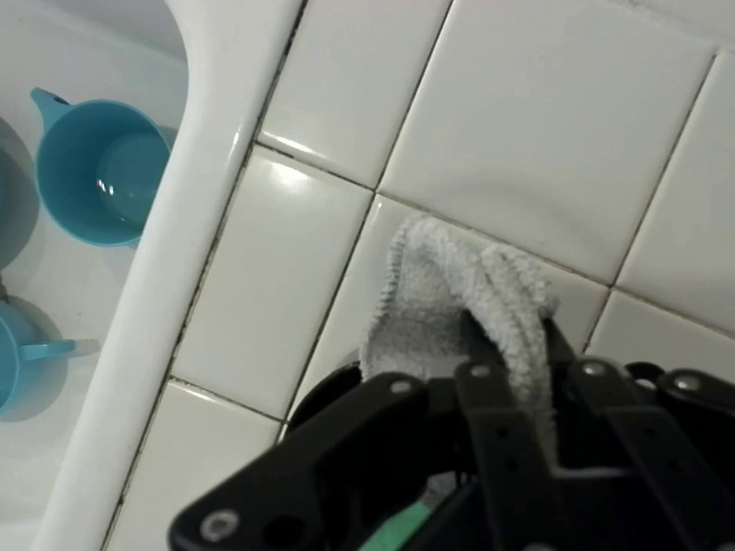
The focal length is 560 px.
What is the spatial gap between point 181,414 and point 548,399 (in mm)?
183

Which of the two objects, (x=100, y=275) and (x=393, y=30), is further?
(x=100, y=275)

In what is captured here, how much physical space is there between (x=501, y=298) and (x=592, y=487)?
0.072 m

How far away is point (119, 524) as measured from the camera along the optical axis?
10.60 inches

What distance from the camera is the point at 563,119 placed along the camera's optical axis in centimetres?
23.6

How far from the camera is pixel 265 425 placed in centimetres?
25.9

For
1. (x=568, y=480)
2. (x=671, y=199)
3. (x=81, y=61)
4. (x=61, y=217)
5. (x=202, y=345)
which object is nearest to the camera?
(x=568, y=480)

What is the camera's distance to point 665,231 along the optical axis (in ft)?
0.770

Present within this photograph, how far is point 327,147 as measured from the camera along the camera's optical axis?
24.8 centimetres

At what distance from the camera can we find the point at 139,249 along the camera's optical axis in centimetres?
26.3

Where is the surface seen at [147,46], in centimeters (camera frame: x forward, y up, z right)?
(42.8, 16.9, -16.1)

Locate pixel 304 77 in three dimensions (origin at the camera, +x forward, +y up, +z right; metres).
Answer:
(0.247, 0.086, -0.027)

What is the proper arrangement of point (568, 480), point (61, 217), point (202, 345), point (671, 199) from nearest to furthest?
point (568, 480) → point (671, 199) → point (202, 345) → point (61, 217)

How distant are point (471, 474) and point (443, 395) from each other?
0.028m

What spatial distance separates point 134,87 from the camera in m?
0.436

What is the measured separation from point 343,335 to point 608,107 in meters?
0.152

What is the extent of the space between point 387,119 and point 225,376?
0.135 meters

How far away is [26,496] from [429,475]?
475 millimetres

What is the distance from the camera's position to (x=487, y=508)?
0.077 metres

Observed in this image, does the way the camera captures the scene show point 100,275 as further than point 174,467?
Yes

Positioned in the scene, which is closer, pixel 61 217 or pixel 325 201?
pixel 325 201

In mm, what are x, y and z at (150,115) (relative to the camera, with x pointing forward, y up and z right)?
(436, 121, -162)

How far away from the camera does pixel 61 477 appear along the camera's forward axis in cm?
27.3
